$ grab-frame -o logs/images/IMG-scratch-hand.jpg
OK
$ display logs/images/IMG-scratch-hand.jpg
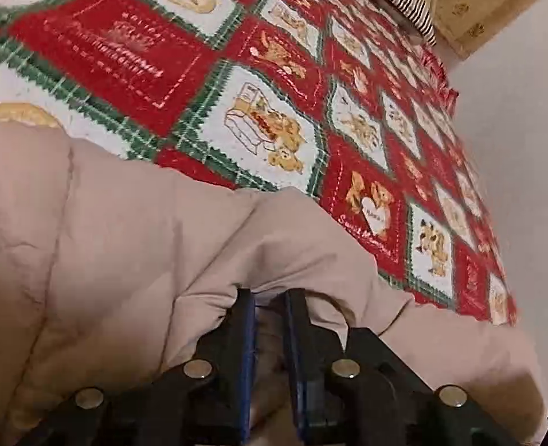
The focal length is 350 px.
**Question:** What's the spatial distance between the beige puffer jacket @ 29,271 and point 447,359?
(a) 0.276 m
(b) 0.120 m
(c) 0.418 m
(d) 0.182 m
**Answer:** (d)

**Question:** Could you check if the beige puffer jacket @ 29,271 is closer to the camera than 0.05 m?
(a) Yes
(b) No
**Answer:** (b)

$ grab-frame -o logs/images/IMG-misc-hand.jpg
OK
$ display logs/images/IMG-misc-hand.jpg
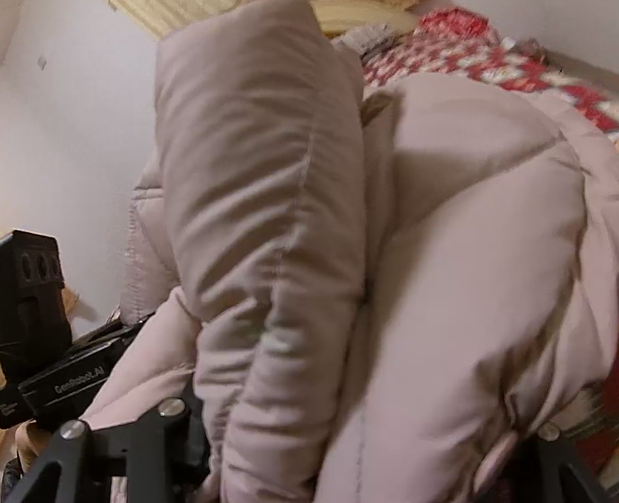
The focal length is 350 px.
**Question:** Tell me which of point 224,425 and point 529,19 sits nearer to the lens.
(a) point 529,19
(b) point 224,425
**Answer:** (b)

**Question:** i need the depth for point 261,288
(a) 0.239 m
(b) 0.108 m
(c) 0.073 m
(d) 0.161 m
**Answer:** (c)

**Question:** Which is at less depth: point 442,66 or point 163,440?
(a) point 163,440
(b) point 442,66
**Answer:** (a)

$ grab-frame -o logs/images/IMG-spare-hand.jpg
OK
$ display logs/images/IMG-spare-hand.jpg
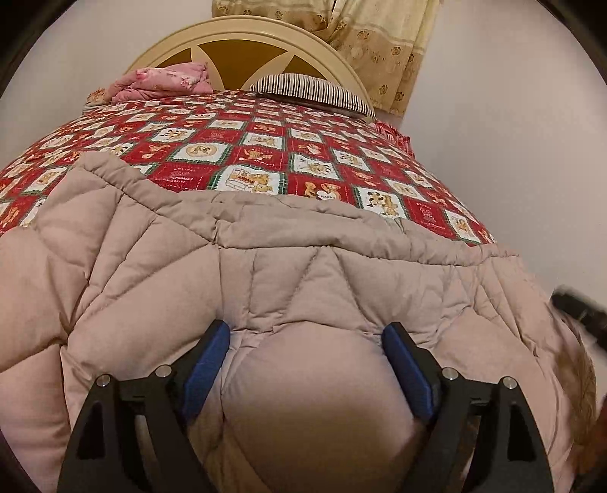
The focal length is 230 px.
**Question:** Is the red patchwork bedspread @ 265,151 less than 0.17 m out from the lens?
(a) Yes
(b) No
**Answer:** (b)

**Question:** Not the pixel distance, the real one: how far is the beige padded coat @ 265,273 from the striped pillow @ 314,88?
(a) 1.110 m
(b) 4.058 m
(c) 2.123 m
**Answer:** (a)

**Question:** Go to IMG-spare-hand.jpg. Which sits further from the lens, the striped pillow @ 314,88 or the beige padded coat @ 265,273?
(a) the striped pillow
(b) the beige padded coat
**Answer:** (a)

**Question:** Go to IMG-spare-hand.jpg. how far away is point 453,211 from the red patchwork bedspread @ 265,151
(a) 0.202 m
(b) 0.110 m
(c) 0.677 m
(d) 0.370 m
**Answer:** (d)

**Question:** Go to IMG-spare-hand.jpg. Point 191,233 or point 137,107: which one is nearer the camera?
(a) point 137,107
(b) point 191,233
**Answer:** (b)

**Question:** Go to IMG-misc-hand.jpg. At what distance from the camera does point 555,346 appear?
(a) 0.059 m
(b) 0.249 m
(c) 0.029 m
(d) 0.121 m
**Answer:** (a)

